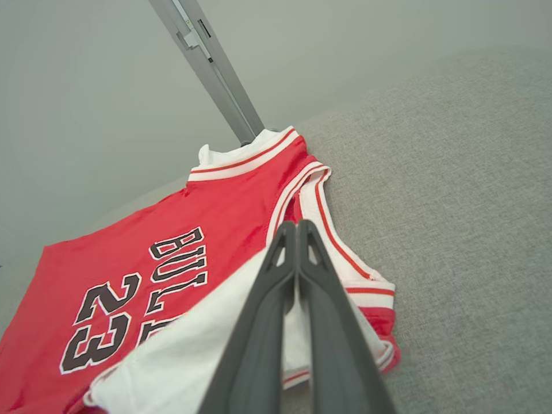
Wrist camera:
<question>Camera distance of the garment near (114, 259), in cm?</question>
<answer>33.8 cm</answer>
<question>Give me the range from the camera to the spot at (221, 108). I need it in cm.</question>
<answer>66.2 cm</answer>
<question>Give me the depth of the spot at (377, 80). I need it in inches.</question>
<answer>25.1 in</answer>
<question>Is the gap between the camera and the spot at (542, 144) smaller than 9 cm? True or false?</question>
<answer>false</answer>
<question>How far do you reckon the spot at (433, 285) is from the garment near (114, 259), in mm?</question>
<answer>333 mm</answer>
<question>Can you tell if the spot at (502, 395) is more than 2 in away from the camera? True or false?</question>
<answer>true</answer>
